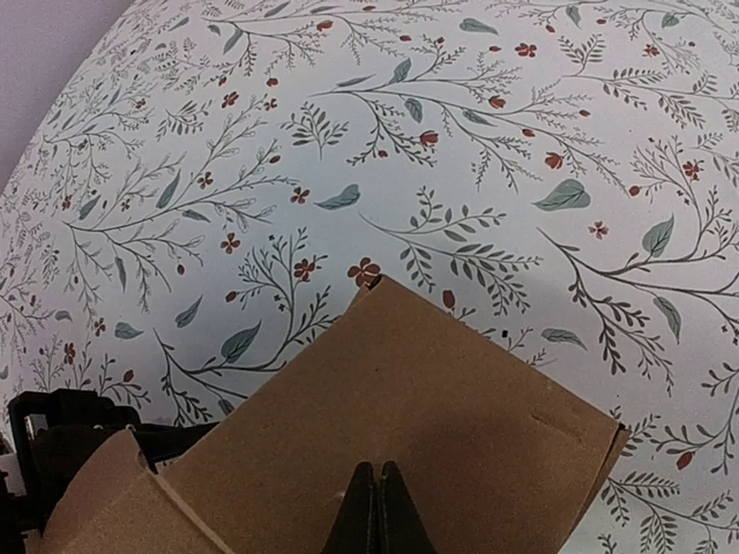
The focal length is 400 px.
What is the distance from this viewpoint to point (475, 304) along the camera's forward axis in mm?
196

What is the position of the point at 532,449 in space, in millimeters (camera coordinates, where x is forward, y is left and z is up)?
(98, -46, -50)

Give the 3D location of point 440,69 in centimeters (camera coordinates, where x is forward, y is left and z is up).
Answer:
(24.9, -4.9, 14.4)

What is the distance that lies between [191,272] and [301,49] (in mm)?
204

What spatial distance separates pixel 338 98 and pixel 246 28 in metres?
0.169

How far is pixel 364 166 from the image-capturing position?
0.237 metres

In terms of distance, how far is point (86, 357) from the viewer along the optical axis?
24.8cm

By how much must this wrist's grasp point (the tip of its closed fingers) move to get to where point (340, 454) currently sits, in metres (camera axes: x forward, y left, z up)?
(0.006, 0.010, 0.004)

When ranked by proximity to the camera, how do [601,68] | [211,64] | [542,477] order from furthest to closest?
[211,64]
[601,68]
[542,477]

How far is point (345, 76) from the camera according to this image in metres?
0.267

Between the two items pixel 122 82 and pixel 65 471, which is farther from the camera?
pixel 122 82

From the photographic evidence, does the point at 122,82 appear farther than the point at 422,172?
Yes

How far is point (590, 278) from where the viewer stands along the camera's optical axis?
0.185m

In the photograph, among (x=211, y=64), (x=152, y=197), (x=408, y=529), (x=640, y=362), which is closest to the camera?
(x=408, y=529)

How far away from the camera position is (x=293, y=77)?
0.280 m

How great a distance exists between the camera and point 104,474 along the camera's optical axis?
0.300 feet

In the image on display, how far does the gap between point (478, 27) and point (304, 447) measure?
0.994 ft

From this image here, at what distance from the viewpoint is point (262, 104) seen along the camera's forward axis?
27.8cm

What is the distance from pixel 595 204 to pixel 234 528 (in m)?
0.223

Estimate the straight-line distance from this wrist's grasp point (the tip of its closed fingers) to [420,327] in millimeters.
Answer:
49

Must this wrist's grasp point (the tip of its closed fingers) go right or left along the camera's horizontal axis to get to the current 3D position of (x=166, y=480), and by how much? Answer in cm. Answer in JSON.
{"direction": "left", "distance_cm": 5.7}

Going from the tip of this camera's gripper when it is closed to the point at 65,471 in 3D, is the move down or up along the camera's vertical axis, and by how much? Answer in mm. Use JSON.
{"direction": "down", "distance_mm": 21}

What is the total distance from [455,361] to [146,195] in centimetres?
28.1

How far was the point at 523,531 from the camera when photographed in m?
0.086

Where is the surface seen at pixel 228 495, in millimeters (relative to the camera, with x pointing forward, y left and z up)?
(89, 38, -59)

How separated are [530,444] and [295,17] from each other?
14.84 inches

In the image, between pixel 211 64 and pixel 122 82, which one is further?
pixel 122 82
